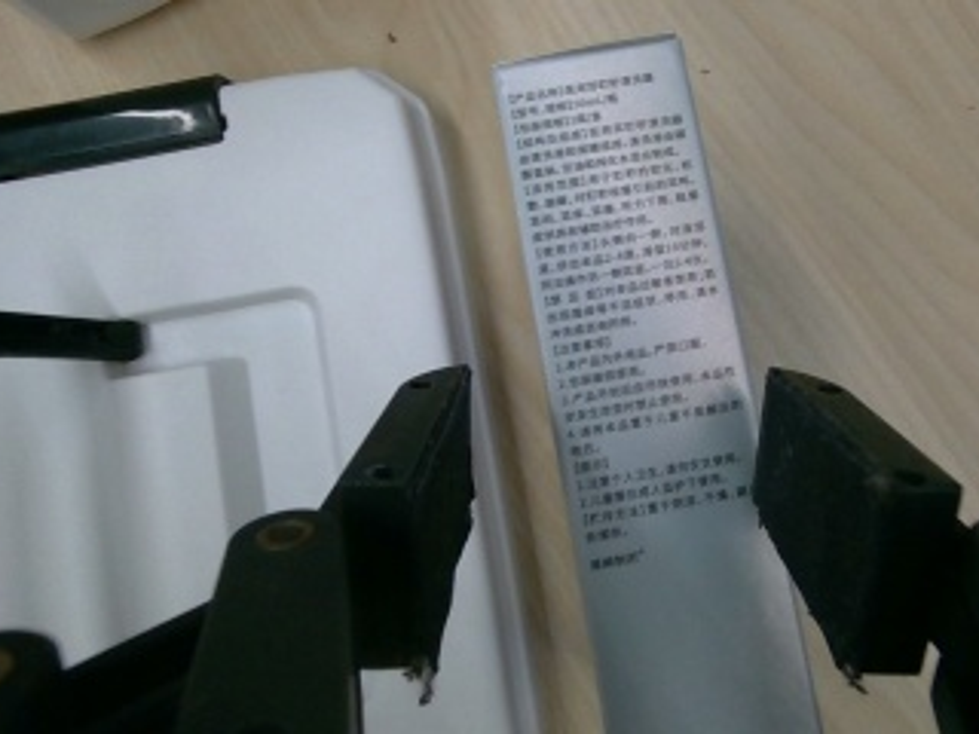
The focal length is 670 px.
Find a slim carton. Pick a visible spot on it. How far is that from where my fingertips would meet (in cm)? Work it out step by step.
Where the fingertips would meet: pixel (602, 405), depth ≈ 11.2 cm
Slim carton: pixel (650, 380), depth ≈ 11.7 cm
Forward = object depth - fingertip depth = 11.7 - 11.2 = 0.5 cm
Right of the fingertips ≈ 0.9 cm
Down from the fingertips ≈ -0.4 cm
Straight-line distance = √(forward² + right² + down²) = √(0.5² + 0.9² + (-0.4)²) = 1.1 cm
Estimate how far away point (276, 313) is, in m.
0.18
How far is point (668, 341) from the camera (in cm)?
11.7
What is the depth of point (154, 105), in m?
0.18
